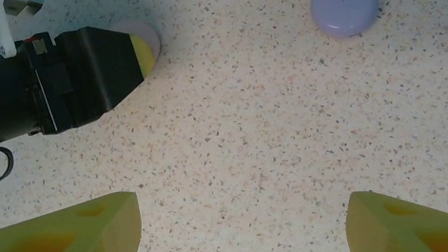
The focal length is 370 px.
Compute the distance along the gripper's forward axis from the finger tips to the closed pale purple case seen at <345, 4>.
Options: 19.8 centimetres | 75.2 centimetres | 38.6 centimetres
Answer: 19.8 centimetres
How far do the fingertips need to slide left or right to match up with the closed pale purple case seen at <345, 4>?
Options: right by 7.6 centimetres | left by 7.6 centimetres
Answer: right by 7.6 centimetres
